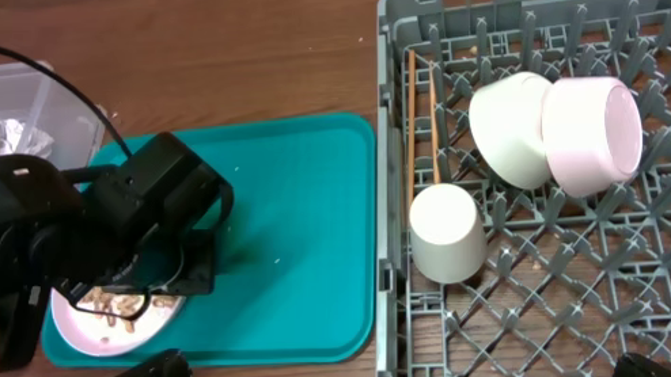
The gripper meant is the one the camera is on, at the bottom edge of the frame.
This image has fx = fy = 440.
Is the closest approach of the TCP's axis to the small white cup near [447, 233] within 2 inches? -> No.
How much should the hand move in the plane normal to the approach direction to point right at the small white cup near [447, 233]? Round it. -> The gripper should go 4 centimeters right and 9 centimeters down.
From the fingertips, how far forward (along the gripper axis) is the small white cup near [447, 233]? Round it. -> 25 centimeters in the pointing direction.
